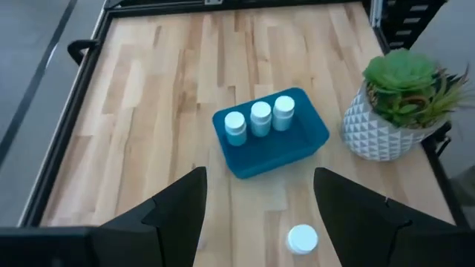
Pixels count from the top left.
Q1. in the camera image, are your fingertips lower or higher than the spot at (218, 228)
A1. higher

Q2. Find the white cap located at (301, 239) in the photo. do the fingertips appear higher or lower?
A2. higher

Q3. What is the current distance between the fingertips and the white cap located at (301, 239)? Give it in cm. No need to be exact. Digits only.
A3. 27

